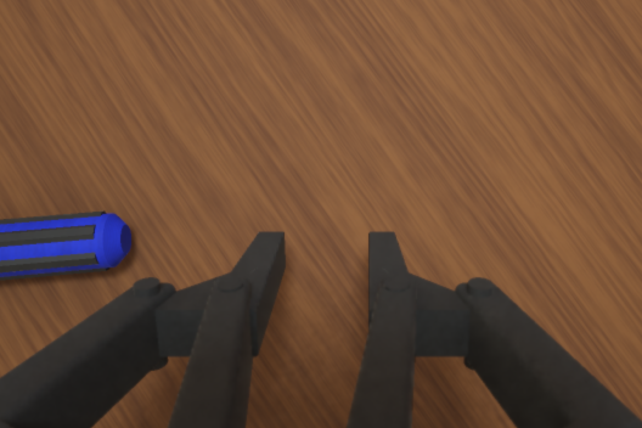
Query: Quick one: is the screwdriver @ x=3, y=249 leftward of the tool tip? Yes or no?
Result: Yes.
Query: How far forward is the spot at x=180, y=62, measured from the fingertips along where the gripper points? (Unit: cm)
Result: 3.4 cm.
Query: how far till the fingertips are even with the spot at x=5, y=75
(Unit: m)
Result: 0.030 m.
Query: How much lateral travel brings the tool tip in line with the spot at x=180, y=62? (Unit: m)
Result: 0.042 m left.
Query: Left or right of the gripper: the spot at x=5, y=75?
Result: Left.
